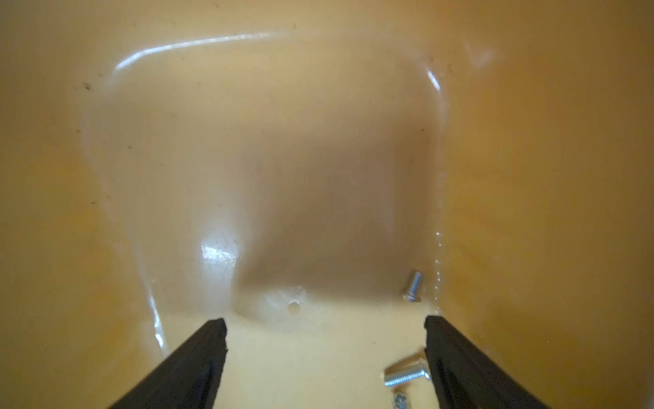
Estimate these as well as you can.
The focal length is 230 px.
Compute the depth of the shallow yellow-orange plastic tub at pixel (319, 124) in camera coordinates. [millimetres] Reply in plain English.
The camera is separated from the shallow yellow-orange plastic tub at pixel (319, 124) by 96mm.
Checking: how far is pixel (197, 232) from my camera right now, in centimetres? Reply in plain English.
Seen from the camera, pixel (197, 232) lies at a depth of 10.3cm.
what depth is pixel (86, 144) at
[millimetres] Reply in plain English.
Pixel (86, 144) sits 92mm from the camera.
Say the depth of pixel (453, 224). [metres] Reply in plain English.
From the viewpoint of this photo, pixel (453, 224) is 0.105m away.
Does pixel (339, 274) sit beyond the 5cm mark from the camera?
yes
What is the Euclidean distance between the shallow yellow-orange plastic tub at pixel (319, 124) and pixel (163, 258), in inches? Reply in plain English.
The shallow yellow-orange plastic tub at pixel (319, 124) and pixel (163, 258) sit about 3.6in from each other.
